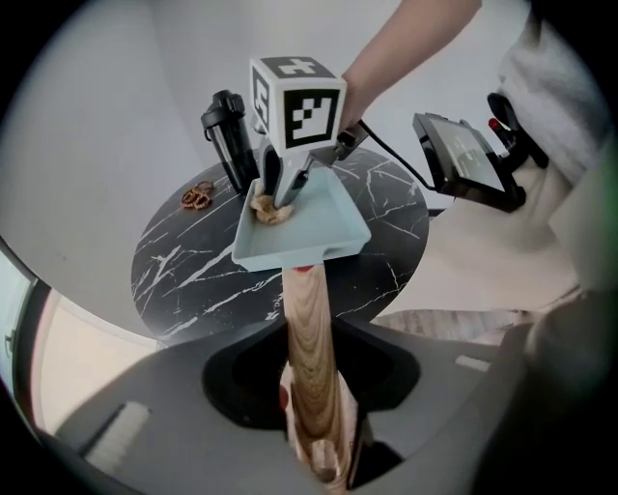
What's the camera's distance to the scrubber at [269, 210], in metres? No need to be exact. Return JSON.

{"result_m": 0.23}

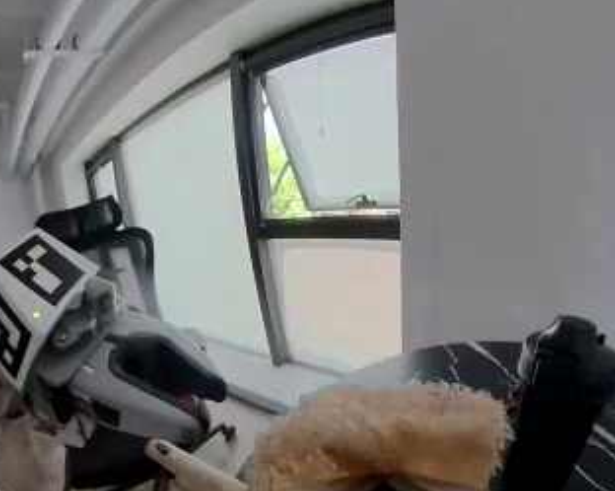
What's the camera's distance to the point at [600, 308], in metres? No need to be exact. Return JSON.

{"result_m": 0.53}

